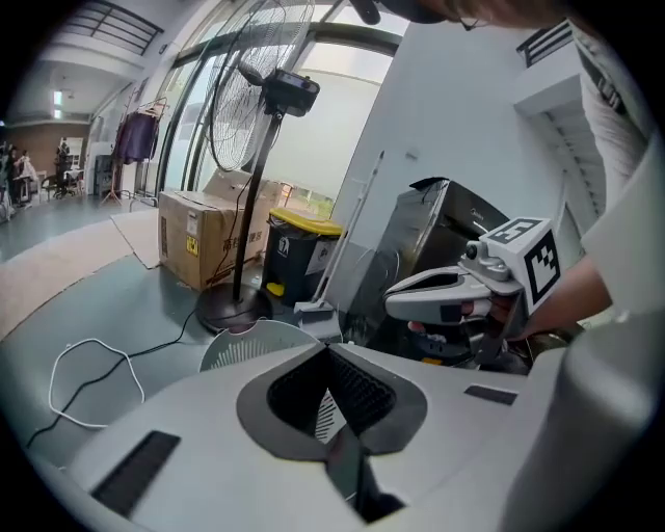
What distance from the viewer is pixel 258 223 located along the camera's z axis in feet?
3.471

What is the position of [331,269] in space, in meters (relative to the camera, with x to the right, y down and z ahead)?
(0.018, 0.007, 0.845)

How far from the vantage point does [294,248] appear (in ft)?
2.704

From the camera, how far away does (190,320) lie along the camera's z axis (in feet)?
1.936

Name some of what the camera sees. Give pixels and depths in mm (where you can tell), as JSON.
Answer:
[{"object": "cardboard box", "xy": [203, 233], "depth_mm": 625}, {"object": "standing fan", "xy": [259, 94]}]

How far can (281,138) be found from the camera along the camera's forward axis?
1.203 metres

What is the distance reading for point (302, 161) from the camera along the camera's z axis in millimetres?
1254

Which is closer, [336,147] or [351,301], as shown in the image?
[351,301]

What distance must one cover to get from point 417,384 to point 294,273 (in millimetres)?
859

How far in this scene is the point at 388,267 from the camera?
0.585 meters

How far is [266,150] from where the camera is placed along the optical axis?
1.650 feet

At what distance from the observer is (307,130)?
115.5cm

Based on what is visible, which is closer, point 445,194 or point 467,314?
point 467,314

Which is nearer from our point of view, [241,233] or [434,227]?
[434,227]

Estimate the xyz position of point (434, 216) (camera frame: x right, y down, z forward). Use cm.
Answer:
(27.0, -13.2, 34.7)

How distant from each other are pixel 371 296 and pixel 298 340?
0.364 meters

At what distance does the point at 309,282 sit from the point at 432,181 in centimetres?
78.7

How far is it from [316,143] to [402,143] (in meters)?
0.743
